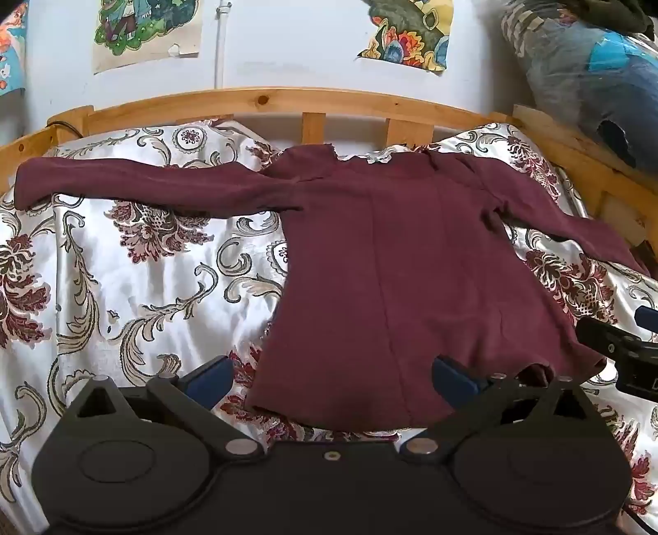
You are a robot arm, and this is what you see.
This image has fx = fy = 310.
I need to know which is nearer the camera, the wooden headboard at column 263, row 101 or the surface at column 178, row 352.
The surface at column 178, row 352 sits closer.
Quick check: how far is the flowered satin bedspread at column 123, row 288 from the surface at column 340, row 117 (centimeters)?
That's roughly 52.8 centimeters.
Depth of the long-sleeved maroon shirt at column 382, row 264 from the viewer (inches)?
Roughly 14.5 inches from the viewpoint.
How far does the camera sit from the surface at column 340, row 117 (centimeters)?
57.7 centimeters or so.
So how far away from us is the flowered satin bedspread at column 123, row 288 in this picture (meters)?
Looks like 0.252 meters.
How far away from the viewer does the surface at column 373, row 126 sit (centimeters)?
60.6 centimeters, roughly.
